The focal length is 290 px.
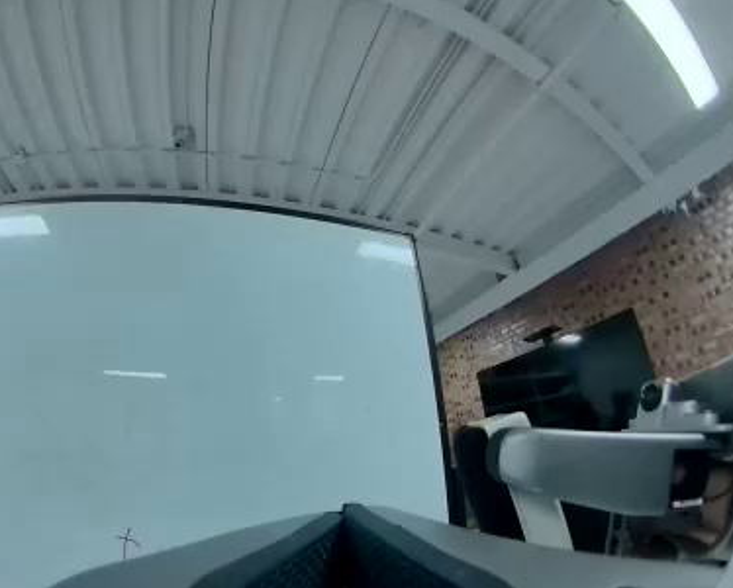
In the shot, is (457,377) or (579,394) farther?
(457,377)

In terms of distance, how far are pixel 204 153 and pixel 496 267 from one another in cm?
231.1

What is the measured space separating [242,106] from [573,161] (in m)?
1.965

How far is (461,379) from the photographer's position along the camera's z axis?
2928mm

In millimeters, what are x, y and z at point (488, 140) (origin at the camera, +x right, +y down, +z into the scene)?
(695, -901, 1641)

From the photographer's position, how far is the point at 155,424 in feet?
1.086

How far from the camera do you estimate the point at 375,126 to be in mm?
1548

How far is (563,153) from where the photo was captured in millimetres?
1721

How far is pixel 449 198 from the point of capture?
1967mm

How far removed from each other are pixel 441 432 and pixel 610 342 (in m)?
1.386

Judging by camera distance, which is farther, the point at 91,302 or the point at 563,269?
the point at 563,269

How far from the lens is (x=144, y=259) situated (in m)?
0.443

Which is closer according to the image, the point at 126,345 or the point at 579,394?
the point at 126,345

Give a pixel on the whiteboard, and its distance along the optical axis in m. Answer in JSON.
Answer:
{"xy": [144, 396], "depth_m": 0.342}

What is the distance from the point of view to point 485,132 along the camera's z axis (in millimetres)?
1615

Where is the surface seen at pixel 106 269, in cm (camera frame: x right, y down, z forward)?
(-43.6, -6.6, 40.8)

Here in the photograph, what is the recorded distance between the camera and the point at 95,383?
0.320 meters

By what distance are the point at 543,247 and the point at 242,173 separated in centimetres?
240.6
